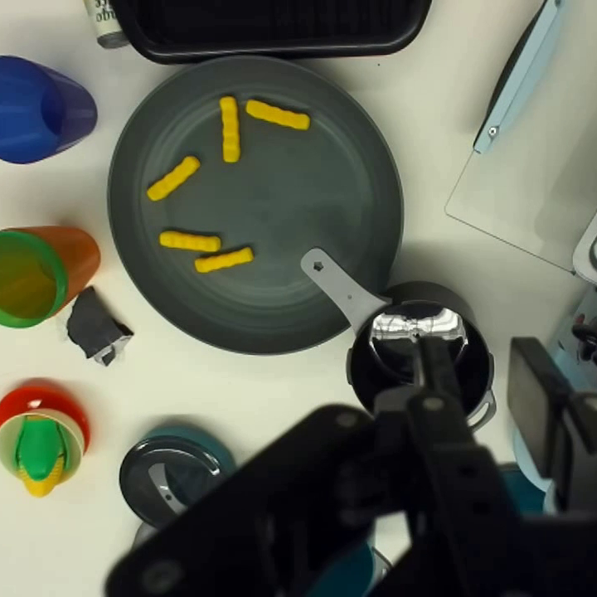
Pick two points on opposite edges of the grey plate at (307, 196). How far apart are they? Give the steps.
Physical size ≈ 25.1 cm
Edge pixels: (155, 307), (353, 100)
Size in pixels = √((353 - 155)² + (307 - 100)²) = 286 px
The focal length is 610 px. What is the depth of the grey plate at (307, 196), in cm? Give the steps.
Distance = focal length · physical size / size in pixels = 610 · 25.1 / 286 = 53.5 cm
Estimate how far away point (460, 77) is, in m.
0.501
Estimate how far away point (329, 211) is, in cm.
53.7
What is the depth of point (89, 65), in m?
0.522
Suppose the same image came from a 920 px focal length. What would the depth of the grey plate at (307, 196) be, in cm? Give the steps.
Distance = focal length · physical size / size in pixels = 920 · 25.1 / 286 = 80.7 cm
